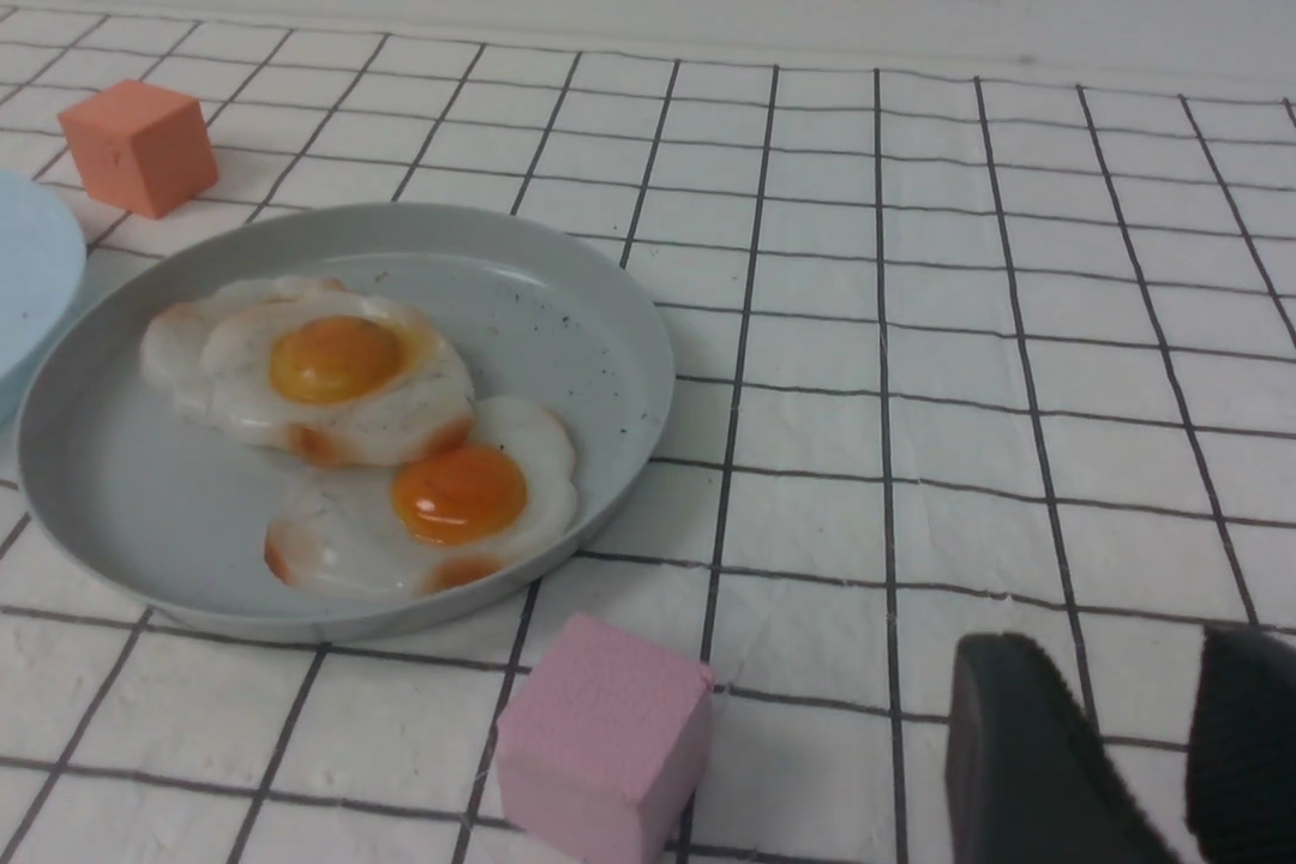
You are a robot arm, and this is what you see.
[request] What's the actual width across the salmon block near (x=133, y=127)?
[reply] About 5.0 cm
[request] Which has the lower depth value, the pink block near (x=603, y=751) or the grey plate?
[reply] The pink block
